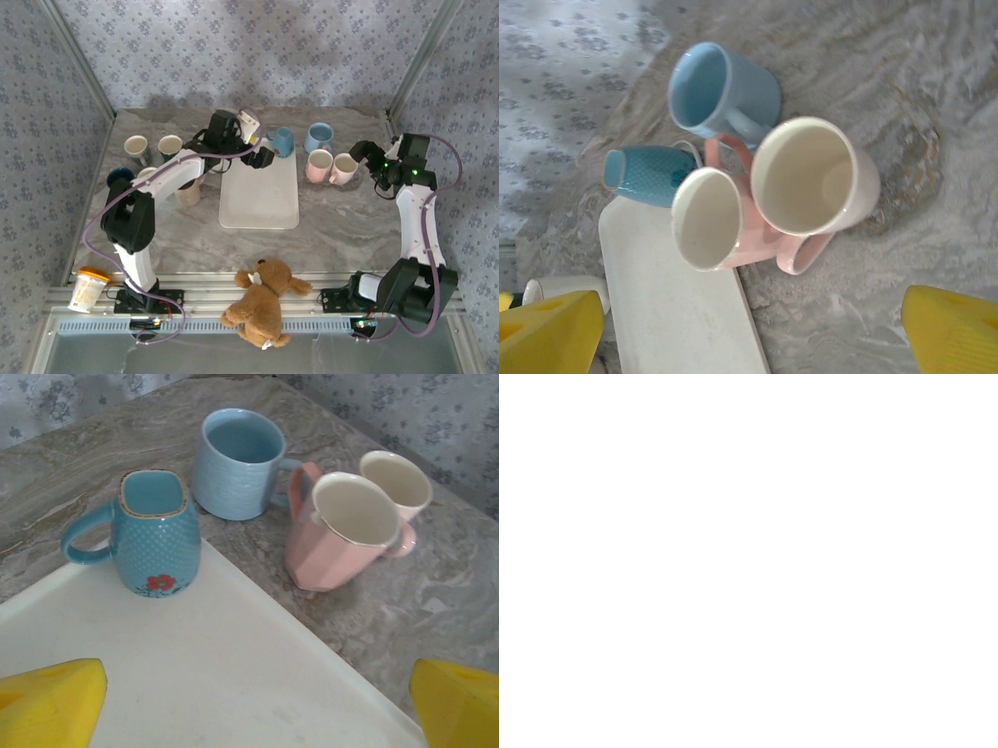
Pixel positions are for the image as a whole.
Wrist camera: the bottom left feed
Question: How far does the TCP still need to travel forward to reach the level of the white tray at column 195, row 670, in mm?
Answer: I'd say 133 millimetres.

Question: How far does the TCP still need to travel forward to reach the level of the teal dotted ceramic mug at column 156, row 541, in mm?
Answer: I'd say 147 millimetres.

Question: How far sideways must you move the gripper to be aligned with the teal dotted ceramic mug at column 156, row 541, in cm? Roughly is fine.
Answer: 8 centimetres left to line up with the teal dotted ceramic mug at column 156, row 541.

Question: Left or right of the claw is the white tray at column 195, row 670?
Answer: Left, as far as I can tell.

